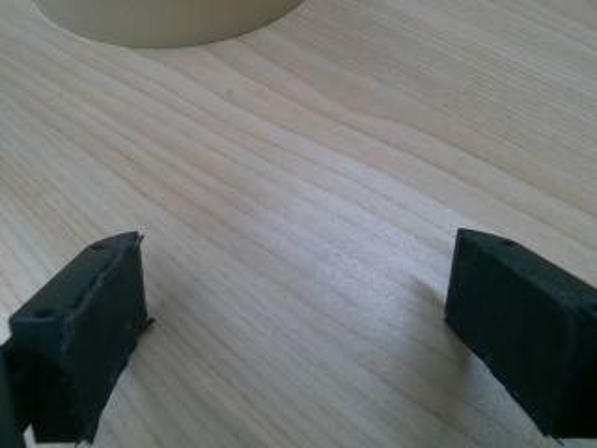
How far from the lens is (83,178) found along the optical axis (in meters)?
0.119

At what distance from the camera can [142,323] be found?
3.83 inches

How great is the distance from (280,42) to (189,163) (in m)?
0.066

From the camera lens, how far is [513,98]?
14.9 cm

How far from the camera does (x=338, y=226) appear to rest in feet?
0.387

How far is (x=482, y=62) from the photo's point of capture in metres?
0.157

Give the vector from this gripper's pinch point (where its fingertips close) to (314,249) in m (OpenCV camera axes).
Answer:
(0.006, 0.001, 0.001)

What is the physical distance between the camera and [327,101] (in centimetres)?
14.2

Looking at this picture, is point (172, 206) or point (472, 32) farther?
point (472, 32)

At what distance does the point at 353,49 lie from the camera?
0.156 meters

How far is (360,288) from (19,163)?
11.1cm

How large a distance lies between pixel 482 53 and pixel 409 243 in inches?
3.54

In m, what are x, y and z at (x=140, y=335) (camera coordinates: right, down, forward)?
(-0.040, 0.028, 0.099)

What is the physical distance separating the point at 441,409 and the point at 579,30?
0.520 feet

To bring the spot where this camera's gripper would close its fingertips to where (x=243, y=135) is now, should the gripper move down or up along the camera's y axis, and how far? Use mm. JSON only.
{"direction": "up", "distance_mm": 36}

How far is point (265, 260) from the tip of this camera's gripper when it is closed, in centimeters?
0.8

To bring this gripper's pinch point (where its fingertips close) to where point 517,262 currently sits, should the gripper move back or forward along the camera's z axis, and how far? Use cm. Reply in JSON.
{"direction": "back", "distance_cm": 3.6}

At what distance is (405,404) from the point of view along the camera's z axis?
96 millimetres

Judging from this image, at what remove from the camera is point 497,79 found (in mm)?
153

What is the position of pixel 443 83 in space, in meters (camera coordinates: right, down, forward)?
(0.051, -0.050, 0.150)

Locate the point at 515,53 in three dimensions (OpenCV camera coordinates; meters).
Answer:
(0.082, -0.065, 0.160)

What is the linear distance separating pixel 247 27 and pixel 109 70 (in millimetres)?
55

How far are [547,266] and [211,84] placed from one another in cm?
11.5

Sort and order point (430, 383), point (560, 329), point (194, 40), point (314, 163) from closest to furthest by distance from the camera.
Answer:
point (560, 329)
point (430, 383)
point (314, 163)
point (194, 40)

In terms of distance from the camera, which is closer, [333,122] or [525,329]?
[525,329]

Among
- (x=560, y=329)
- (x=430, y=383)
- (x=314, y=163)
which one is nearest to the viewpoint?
(x=560, y=329)
